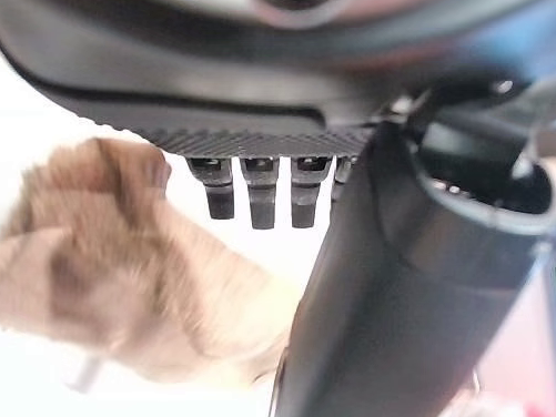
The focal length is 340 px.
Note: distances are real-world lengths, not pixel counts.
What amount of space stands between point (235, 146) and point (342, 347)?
0.168 feet

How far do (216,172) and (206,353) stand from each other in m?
0.089

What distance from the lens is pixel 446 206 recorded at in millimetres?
48

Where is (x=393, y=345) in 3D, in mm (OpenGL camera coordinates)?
(22, -26, -61)

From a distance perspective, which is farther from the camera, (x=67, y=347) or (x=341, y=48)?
(x=67, y=347)

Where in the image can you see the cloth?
[109, 266]

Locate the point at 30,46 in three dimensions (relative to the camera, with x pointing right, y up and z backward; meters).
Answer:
(-0.036, 0.023, -0.052)

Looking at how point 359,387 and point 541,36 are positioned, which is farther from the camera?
point 359,387

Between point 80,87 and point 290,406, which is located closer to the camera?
point 80,87

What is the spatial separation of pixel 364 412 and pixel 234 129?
67 mm

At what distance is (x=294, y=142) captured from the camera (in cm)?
7.8

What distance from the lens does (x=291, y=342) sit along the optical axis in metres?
0.086

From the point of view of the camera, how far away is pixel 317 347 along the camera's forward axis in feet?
0.232

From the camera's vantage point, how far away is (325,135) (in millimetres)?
73

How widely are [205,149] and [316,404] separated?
0.215 ft

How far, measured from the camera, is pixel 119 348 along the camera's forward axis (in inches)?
5.65

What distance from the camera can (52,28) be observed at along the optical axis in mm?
49

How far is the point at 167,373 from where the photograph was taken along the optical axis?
156 millimetres
